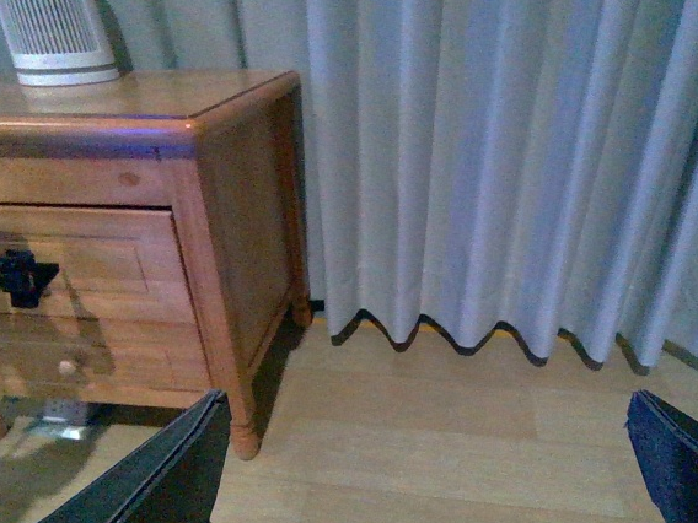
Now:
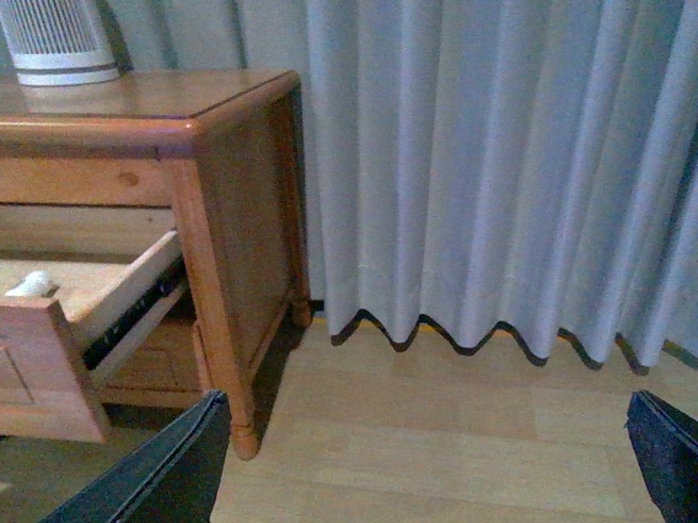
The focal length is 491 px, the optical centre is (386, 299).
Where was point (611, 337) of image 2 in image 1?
[611, 337]
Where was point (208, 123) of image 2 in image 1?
[208, 123]
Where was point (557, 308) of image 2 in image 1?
[557, 309]
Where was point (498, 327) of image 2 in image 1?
[498, 327]
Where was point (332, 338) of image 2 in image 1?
[332, 338]
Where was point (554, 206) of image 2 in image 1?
[555, 206]
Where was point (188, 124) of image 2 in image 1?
[188, 124]
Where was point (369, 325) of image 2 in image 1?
[369, 325]
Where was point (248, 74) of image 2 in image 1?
[248, 74]
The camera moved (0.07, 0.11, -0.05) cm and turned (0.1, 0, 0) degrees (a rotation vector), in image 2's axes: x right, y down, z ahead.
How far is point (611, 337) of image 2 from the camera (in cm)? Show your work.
Match in image 1: (611, 337)
Lens distortion: small
Without the rotation = (611, 337) rotated by (-0.1, 0, 0) degrees = (611, 338)
Disparity in y = 338 - 337 = 1 px, too small to triangulate
Estimated depth ≈ 86.7 cm
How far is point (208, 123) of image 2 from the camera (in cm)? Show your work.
Match in image 1: (208, 123)
Lens distortion: small
Without the rotation = (208, 123) rotated by (-0.1, 0, 0) degrees = (208, 124)
Disparity in y = 124 - 123 = 1 px, too small to triangulate
Estimated depth ≈ 47.2 cm
